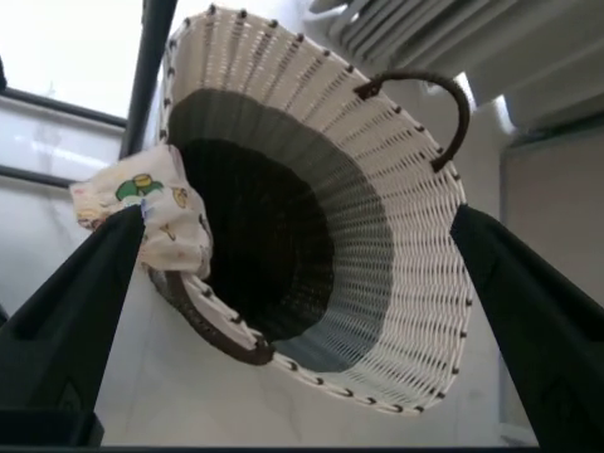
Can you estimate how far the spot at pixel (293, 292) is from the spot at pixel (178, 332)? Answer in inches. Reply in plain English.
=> A string stretched from the spot at pixel (178, 332) to the spot at pixel (293, 292) would measure 10.1 in.
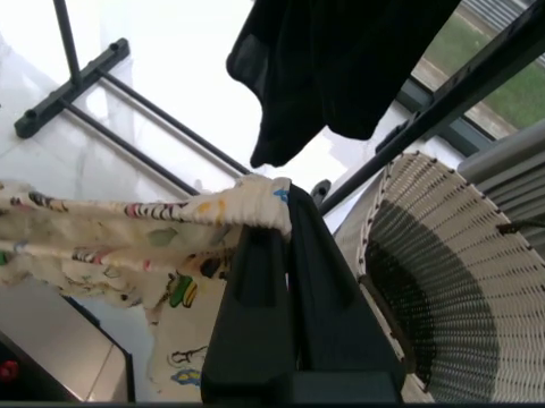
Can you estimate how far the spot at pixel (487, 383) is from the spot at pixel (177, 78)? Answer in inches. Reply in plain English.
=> A string stretched from the spot at pixel (177, 78) to the spot at pixel (487, 383) would measure 42.9 in.
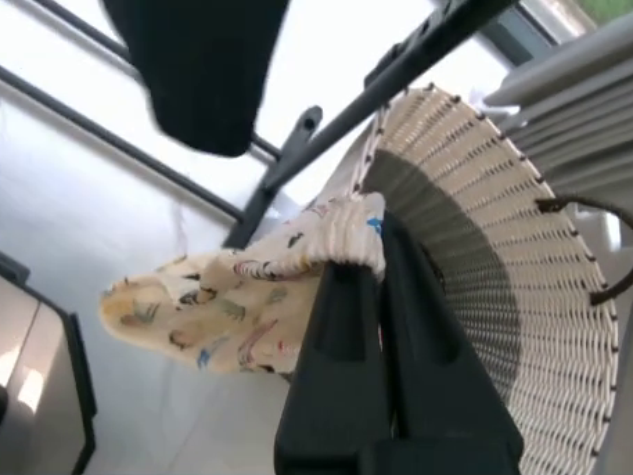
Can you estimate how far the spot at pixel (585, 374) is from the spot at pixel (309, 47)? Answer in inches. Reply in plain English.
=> A string stretched from the spot at pixel (309, 47) to the spot at pixel (585, 374) would measure 30.5 in.
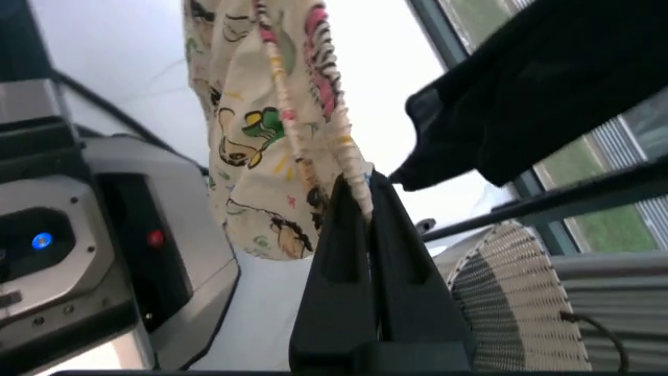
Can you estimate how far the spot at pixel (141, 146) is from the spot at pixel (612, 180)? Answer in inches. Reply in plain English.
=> A string stretched from the spot at pixel (612, 180) to the spot at pixel (141, 146) would measure 36.0 in.
